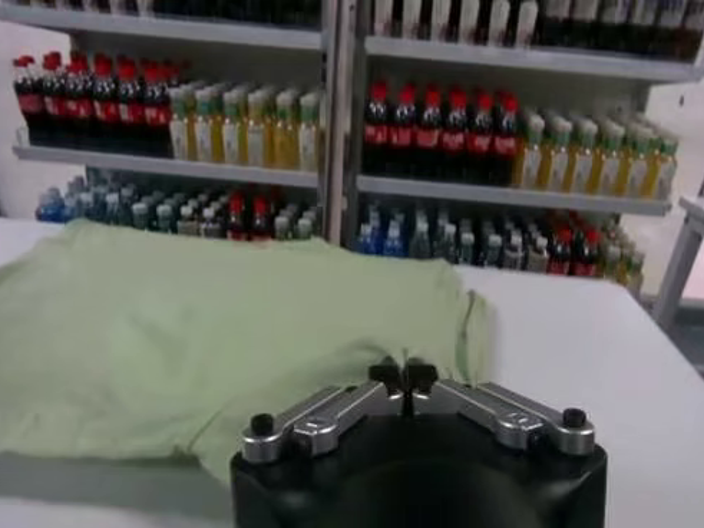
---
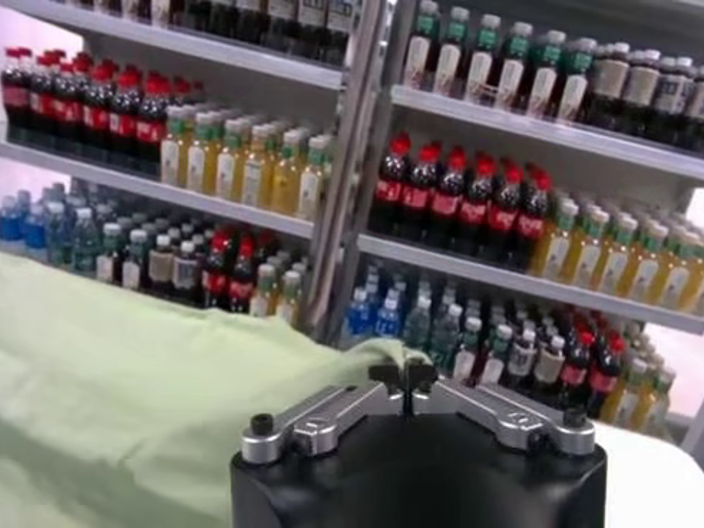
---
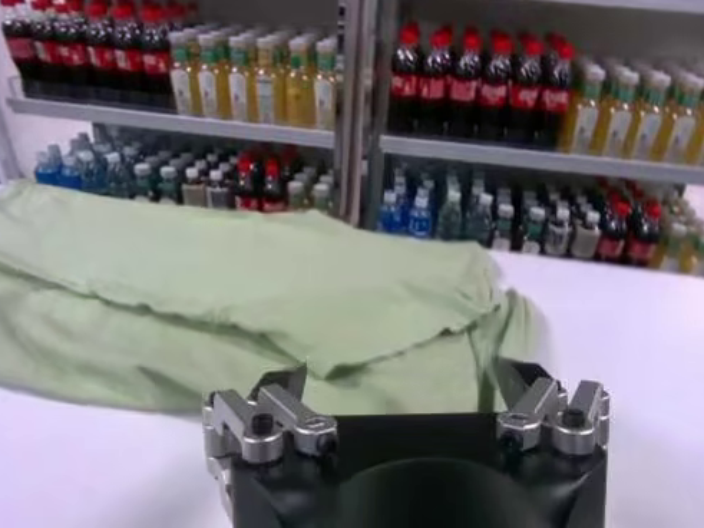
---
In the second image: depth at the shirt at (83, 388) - 0.36m
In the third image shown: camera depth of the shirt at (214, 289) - 0.41m
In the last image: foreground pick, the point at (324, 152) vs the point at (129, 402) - the point at (129, 402)
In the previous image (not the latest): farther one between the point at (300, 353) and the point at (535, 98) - the point at (535, 98)
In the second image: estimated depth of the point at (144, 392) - 0.37m
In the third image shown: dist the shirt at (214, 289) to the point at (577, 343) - 0.30m
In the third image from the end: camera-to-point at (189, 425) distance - 0.37m
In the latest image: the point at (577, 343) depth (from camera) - 0.36m
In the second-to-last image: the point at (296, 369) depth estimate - 0.43m
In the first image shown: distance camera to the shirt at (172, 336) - 0.48m
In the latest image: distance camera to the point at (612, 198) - 1.18m
